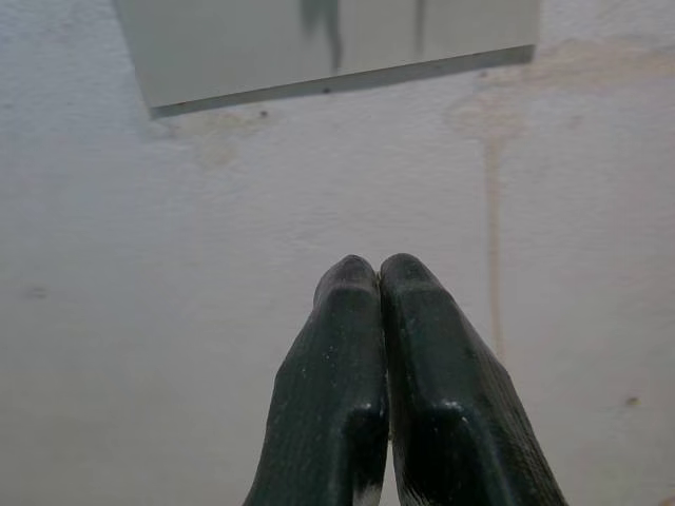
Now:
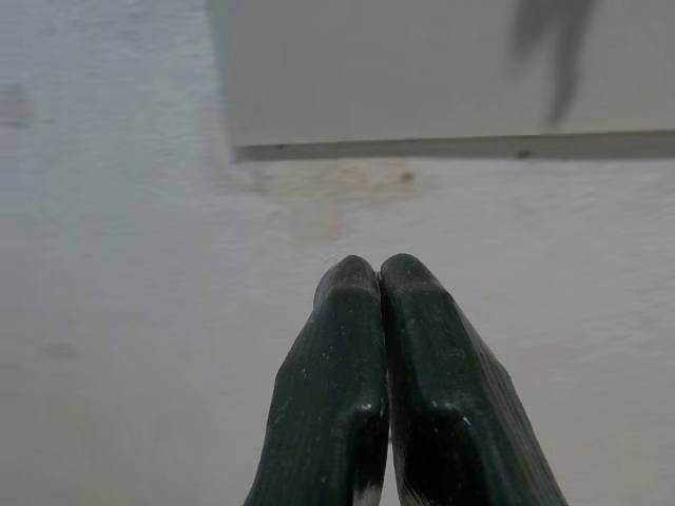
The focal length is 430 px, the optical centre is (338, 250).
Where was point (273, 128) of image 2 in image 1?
[174, 92]
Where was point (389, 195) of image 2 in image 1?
[256, 127]
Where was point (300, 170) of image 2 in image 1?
[196, 118]
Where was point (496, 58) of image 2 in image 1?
[297, 35]
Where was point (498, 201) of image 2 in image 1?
[319, 121]
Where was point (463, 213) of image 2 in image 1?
[301, 132]
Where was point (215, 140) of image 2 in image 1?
[136, 106]
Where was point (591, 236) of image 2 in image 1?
[374, 135]
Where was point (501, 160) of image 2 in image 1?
[315, 95]
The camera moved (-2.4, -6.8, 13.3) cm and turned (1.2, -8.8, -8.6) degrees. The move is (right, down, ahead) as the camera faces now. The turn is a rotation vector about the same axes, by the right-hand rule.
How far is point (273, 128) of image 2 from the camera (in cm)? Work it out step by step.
Match in image 1: (174, 92)
Lens distortion: small
Without the rotation = (174, 92) rotated by (-1.2, 8.8, 8.6) degrees = (270, 91)
Disparity in y = 91 − 128 = -37 px
Pixels from centre = 91 − 250 = -159 px
Depth = (focal length × move down − pixels from centre × move ahead) ÷ disparity = (430 × (-6.8) − (-159) × 13.3) ÷ (-37) = (-2924 − (-2114.7)) ÷ (-37) = -809.3 ÷ (-37) = 21.9 cm
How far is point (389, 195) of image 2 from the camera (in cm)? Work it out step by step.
Match in image 1: (256, 127)
Lens distortion: small
Without the rotation = (256, 127) rotated by (-1.2, 8.8, 8.6) degrees = (341, 133)
Disparity in y = 133 − 195 = -62 px
Pixels from centre = 133 − 250 = -117 px
Depth = (focal length × move down − pixels from centre × move ahead) ÷ disparity = (430 × (-6.8) − (-117) × 13.3) ÷ (-62) = (-2924 − (-1556.1)) ÷ (-62) = -1367.9 ÷ (-62) = 22.1 cm
